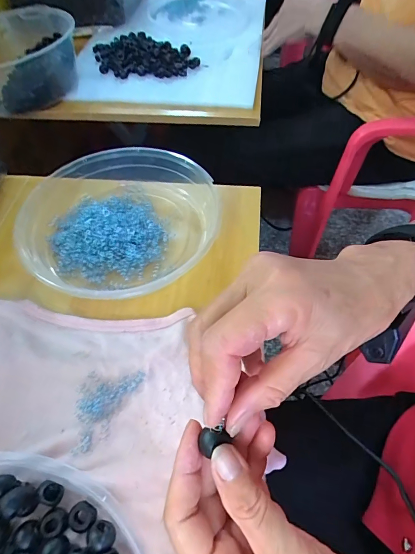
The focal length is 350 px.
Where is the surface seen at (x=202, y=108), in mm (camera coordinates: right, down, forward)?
(-9, -292, 613)

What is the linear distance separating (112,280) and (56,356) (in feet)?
0.28

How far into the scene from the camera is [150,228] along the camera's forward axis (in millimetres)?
379

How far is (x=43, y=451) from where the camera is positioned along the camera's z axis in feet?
0.87

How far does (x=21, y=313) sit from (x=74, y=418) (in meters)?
0.12

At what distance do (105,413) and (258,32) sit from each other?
76.5 centimetres

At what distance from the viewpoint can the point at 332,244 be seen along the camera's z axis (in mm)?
1094

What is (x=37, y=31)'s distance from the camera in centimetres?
66.6

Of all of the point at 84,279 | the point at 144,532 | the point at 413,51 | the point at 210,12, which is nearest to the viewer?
the point at 144,532

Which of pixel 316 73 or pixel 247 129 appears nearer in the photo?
pixel 247 129

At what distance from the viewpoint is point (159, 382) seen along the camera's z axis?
0.30 meters

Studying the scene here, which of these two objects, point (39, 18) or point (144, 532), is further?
point (39, 18)

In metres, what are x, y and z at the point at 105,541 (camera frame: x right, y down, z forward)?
(-0.065, 0.169, 0.225)

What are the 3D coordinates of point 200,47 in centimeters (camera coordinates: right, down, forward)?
(-1.4, -44.8, 69.1)

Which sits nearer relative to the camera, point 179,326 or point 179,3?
point 179,326

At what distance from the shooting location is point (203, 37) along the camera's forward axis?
721mm

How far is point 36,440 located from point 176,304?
16.4cm

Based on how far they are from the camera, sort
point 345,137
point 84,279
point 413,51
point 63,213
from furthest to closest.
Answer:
point 345,137 > point 413,51 > point 63,213 > point 84,279

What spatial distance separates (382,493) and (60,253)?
39.8 centimetres

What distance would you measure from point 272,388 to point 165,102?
23.59 inches

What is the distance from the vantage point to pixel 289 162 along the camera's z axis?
70.0 centimetres

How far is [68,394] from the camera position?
11.50 inches

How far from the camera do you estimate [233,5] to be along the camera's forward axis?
807 mm
